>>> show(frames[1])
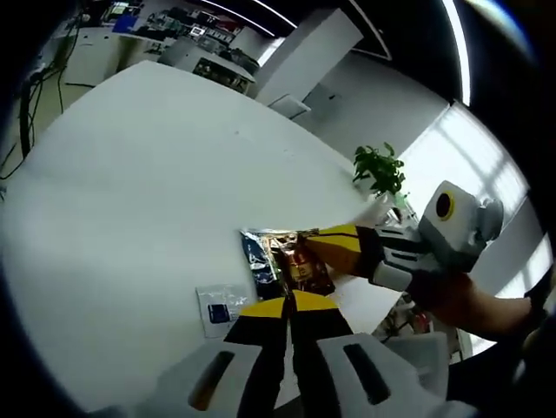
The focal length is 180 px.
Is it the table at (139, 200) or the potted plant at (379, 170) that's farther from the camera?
The potted plant.
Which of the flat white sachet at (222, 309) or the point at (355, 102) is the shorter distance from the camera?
The flat white sachet at (222, 309).
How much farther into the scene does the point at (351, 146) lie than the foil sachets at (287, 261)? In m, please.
~2.57 m.
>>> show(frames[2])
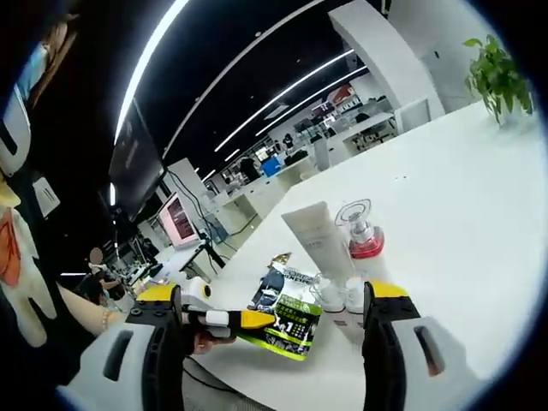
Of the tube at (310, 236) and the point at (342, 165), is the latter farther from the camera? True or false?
True.
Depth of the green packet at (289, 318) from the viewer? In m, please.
~0.23 m.
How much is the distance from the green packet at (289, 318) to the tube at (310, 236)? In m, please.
~0.13 m.
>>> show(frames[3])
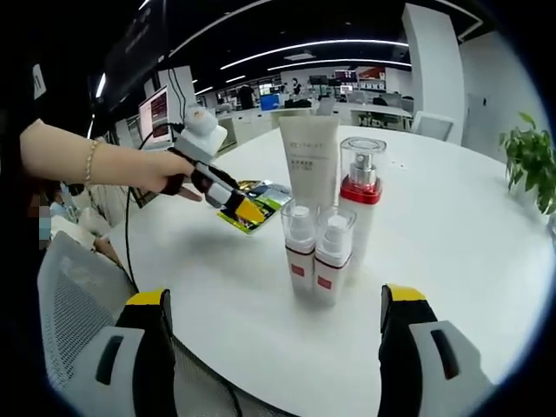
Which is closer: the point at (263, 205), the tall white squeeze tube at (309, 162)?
The tall white squeeze tube at (309, 162).
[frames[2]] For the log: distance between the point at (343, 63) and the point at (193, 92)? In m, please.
~4.52 m.
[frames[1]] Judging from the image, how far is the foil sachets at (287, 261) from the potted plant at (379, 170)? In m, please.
~0.95 m.
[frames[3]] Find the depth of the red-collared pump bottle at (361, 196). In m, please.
~0.15 m.
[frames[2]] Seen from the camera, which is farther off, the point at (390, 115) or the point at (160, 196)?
The point at (160, 196).
